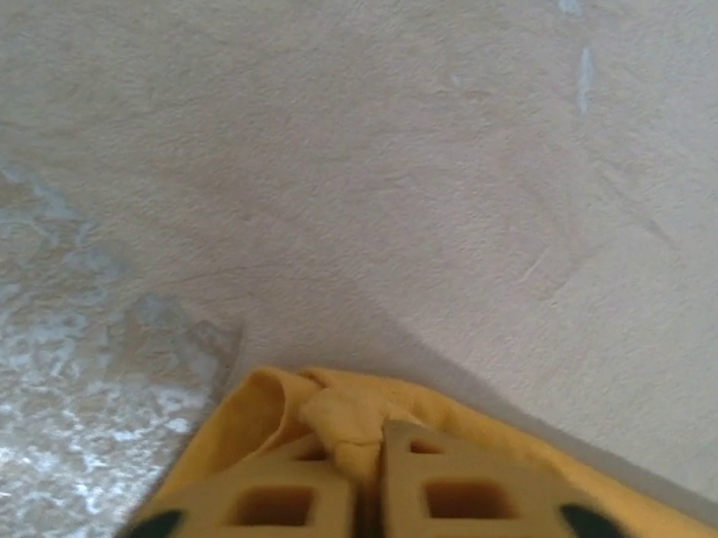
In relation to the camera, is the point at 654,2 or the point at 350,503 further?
the point at 654,2

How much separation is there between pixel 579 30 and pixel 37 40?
0.11m

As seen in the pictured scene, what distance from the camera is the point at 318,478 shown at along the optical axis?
7.3cm

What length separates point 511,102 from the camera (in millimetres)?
112

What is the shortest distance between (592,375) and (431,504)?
7.6cm

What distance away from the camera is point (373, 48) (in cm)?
10.2

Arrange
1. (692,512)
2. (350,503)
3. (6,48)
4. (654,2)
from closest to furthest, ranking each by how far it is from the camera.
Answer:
1. (350,503)
2. (6,48)
3. (654,2)
4. (692,512)

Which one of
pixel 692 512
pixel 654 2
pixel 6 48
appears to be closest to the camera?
pixel 6 48

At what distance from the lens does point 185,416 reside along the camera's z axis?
0.11 metres

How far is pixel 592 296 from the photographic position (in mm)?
127

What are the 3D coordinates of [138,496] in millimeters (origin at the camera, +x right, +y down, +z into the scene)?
(-45, 46, 108)

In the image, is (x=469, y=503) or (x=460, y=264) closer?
(x=469, y=503)

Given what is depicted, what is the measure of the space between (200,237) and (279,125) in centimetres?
2.6

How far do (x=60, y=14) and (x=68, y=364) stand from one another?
0.06 m

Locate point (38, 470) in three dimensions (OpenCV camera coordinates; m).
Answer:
(-0.061, 0.039, 0.102)

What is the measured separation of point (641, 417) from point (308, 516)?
0.346ft

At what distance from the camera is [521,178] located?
11.6 centimetres

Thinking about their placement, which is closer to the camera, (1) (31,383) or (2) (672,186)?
(1) (31,383)

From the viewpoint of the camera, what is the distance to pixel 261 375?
104mm

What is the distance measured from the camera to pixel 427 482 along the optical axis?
72 mm

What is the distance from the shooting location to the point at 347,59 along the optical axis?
10.1 cm

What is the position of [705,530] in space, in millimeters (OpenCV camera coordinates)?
(95, 72, 146)

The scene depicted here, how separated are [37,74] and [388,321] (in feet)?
0.26
